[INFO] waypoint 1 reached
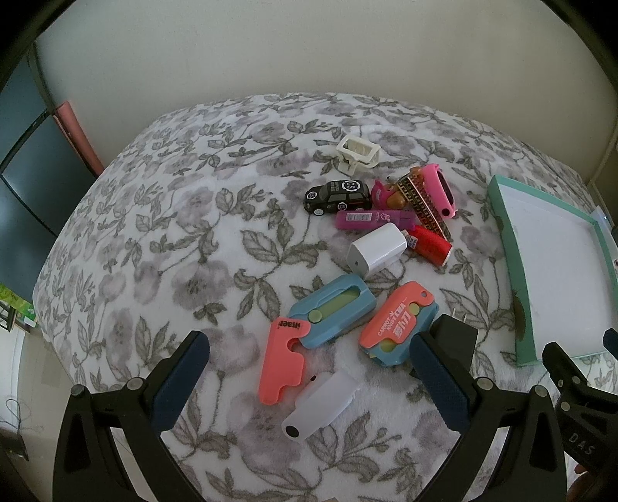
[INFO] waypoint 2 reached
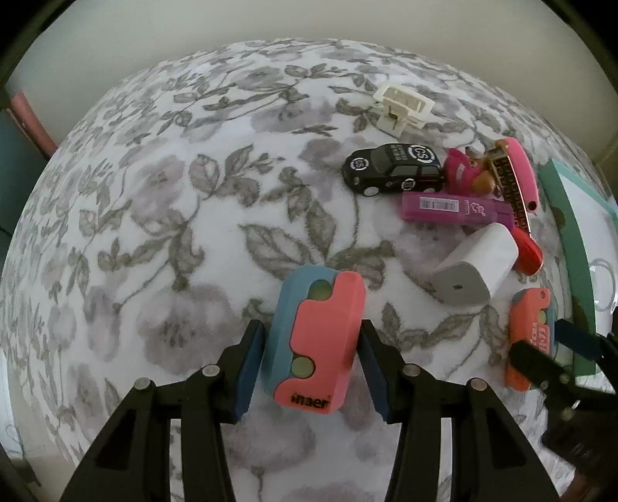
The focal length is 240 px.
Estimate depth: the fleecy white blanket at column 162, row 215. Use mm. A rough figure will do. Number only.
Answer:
154
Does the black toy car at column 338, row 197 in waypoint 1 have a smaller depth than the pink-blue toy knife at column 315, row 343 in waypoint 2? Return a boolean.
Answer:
False
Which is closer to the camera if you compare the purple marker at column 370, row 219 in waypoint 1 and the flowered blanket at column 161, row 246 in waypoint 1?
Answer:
purple marker
